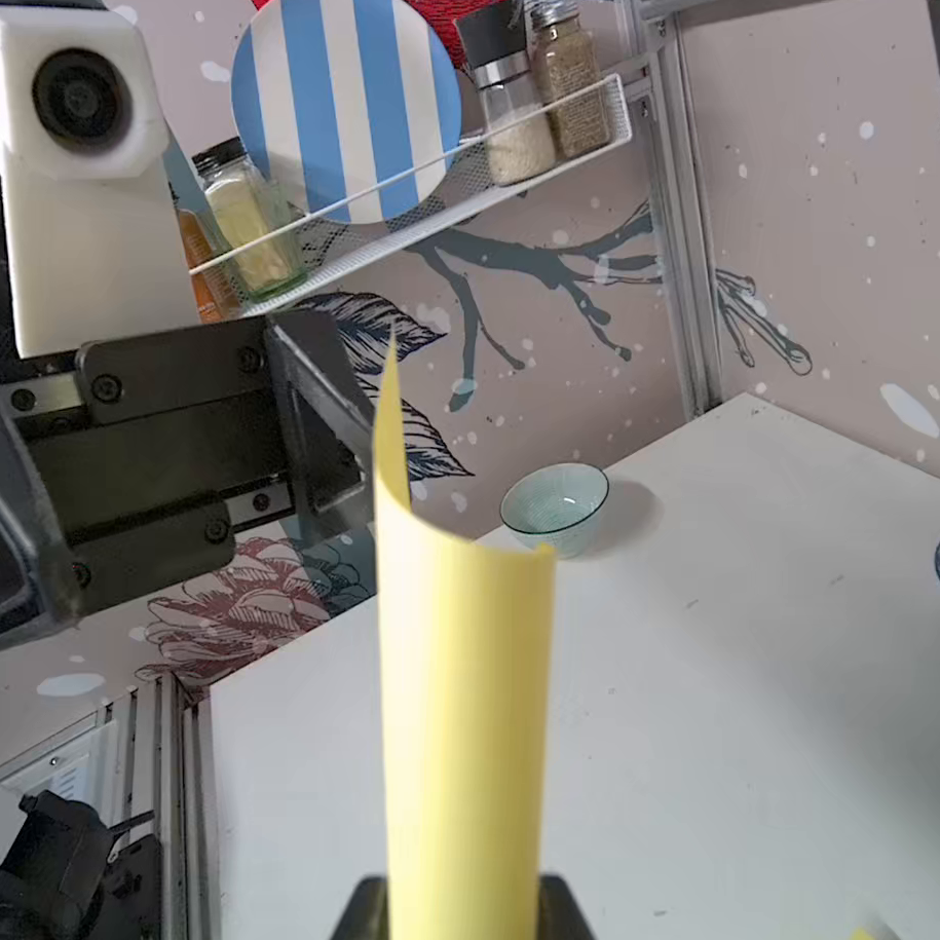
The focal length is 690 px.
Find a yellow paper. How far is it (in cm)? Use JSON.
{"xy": [461, 595], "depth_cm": 6.7}
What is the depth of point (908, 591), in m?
0.547
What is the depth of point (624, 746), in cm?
52.4
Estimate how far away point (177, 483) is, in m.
0.210
